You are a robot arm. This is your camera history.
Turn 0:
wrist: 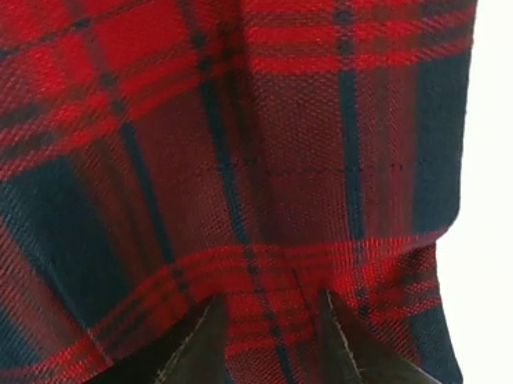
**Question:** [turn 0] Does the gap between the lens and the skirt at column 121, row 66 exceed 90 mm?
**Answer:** yes

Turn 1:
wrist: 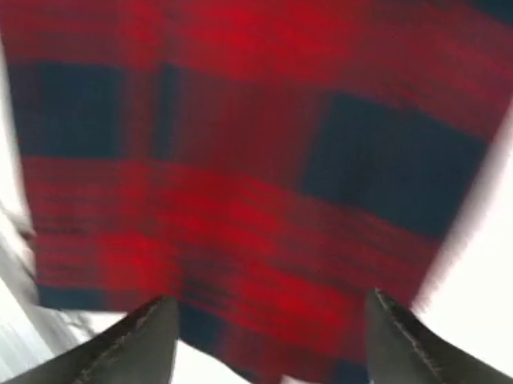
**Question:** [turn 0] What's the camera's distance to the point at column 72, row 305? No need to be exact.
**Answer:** 142 mm

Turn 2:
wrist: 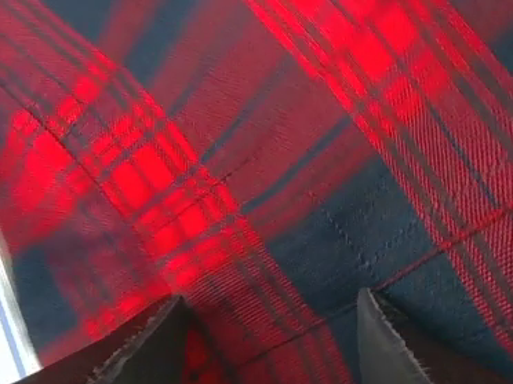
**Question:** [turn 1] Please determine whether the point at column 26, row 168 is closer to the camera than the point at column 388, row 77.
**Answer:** no

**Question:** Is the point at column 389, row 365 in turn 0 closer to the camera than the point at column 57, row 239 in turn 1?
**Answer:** yes

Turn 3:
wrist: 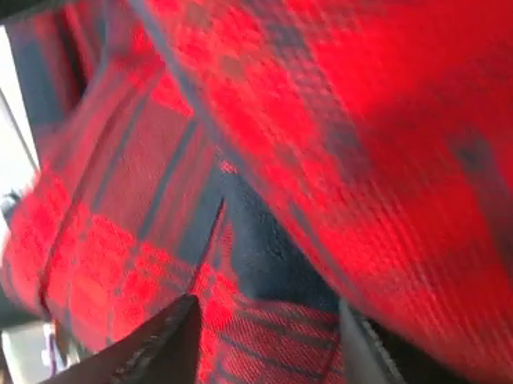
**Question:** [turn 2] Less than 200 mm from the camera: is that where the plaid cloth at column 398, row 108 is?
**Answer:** yes

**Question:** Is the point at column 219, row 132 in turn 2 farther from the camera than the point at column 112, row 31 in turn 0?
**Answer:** yes

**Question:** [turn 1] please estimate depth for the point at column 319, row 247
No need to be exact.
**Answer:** 222 mm

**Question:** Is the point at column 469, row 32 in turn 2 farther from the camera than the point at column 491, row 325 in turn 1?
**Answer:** no

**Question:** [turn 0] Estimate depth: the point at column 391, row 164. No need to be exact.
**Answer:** 132 mm

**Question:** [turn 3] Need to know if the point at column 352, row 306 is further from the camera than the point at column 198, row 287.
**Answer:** no

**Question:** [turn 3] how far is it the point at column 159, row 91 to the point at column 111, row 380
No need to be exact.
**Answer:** 146 mm

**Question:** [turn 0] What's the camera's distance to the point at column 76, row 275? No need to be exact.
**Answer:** 140 mm

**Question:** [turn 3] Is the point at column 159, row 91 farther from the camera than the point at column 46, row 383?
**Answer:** yes

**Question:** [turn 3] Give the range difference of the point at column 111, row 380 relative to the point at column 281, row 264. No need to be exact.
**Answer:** -66 mm

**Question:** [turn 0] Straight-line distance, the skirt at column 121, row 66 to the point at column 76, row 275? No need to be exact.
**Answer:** 54 mm

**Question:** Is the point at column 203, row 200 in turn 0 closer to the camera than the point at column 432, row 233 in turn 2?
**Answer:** no

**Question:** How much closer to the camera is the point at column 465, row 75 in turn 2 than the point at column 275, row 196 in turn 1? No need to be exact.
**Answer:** 112 mm

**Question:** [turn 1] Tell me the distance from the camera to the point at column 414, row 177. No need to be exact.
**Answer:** 212 mm

